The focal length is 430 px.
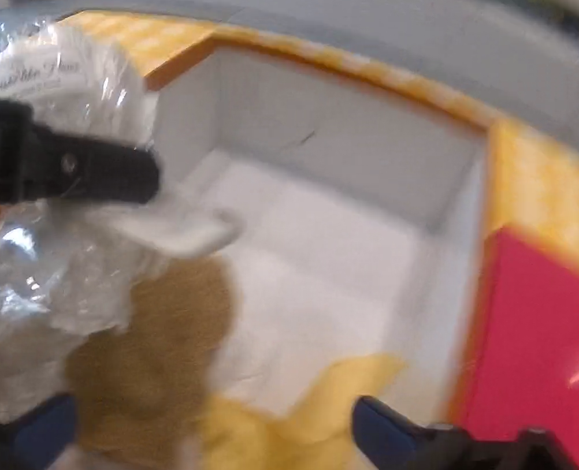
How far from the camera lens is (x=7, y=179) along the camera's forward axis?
74mm

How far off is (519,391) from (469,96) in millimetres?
1472

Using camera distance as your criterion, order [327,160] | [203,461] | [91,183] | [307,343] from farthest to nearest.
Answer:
1. [327,160]
2. [307,343]
3. [203,461]
4. [91,183]

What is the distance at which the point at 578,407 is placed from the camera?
0.130 meters

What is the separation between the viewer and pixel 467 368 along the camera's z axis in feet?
0.452

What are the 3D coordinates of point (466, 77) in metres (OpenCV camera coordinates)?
(0.673, -0.597, 1.441)

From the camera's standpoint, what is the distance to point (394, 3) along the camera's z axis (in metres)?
1.383

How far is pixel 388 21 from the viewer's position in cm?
144.1

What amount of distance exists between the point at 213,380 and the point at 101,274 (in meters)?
0.139

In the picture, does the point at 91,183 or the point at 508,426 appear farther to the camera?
the point at 508,426

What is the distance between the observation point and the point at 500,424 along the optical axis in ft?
0.405

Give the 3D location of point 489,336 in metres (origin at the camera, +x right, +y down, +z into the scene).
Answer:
(0.077, 0.035, 0.147)

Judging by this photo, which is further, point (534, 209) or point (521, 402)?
point (534, 209)

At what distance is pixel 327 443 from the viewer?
19.9 cm

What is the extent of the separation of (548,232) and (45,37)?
1.356 ft

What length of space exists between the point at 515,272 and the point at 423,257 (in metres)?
0.138

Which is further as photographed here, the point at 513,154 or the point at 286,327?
the point at 513,154

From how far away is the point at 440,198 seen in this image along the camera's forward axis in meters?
0.303

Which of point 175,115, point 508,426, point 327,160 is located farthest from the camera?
point 327,160

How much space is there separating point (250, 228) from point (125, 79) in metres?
0.200

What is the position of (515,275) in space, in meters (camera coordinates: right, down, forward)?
(0.099, 0.014, 0.169)

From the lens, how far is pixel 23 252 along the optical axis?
0.369 feet

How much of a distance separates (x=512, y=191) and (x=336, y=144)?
206 mm
